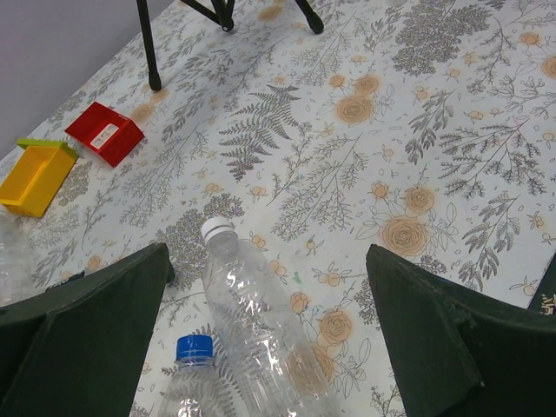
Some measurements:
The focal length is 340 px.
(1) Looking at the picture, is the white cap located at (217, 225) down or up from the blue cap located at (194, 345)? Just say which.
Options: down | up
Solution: up
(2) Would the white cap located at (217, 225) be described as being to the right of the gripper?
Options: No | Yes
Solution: No
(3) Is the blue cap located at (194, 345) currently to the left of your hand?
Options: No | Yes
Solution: Yes
